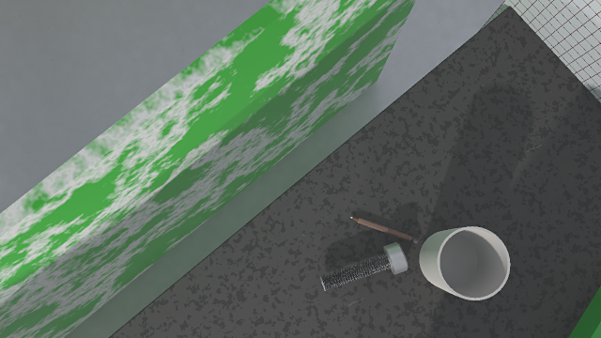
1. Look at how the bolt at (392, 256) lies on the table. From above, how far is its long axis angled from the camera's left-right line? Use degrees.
19
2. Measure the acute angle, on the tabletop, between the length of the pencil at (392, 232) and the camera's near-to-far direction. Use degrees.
71
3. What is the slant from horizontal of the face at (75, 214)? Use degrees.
90
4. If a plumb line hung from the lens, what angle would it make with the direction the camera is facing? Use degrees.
7
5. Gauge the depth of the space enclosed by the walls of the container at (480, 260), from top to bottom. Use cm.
9.6
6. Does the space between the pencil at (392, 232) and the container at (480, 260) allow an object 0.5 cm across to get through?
yes
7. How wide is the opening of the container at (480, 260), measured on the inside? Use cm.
7.6
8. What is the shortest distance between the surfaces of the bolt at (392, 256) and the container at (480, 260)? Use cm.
2.0
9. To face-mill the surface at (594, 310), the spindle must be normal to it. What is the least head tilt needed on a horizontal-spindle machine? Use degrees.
0
